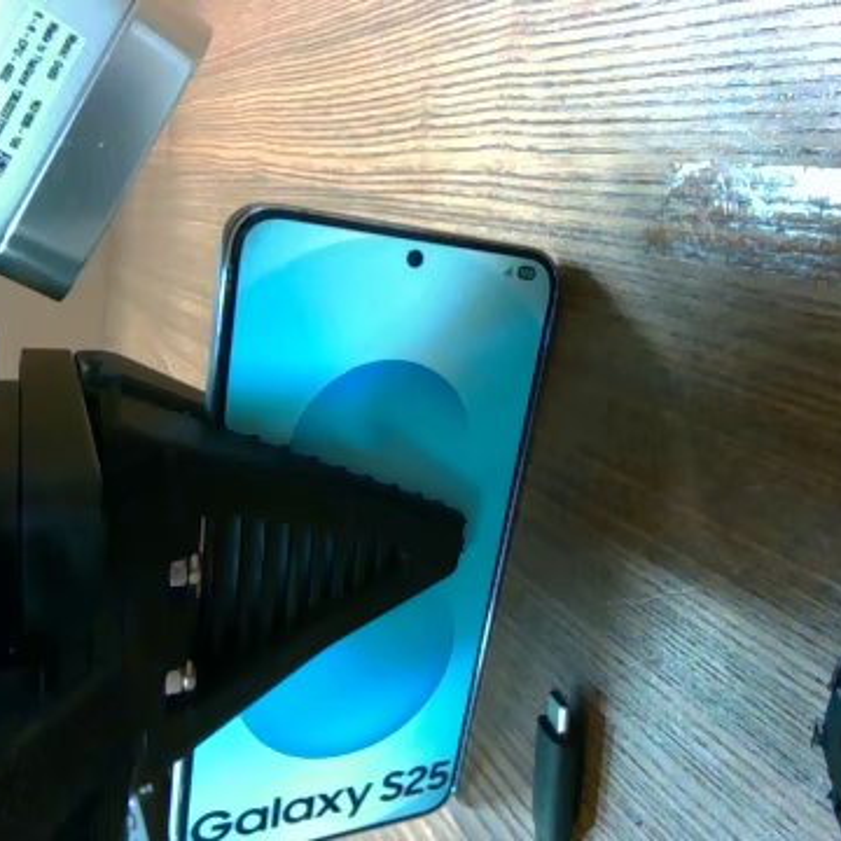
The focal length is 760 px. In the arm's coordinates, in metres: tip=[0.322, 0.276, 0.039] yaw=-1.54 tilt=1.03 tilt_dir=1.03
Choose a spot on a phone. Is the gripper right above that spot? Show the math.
Phone: at (384, 323)
Going straight down, the gripper lands at: (743, 640)
Gap right in the picture ≈ -0.045 m
Gap up in the picture ≈ 0.054 m
Picture right, in the arm's axes = (cos(yaw), sin(yaw)) = (cos(-1.54), sin(-1.54)) = (0.031, -1.000)
Picture up, in the arm's axes = (-sin(yaw), cos(yaw)) = (1.000, 0.031)
Move = gap right * picture right + gap up * picture up = -0.045 * (0.031, -1.000) + 0.054 * (1.000, 0.031) = (0.053, 0.047) m
New position = tip + move = (0.322, 0.276) + (0.053, 0.047) = (0.375, 0.323) m
Length of the move = sqrt(0.053^2 + 0.047^2) = 0.071 m
Lined up (within 0.02 m)? 0.071 >= 0.02, so no
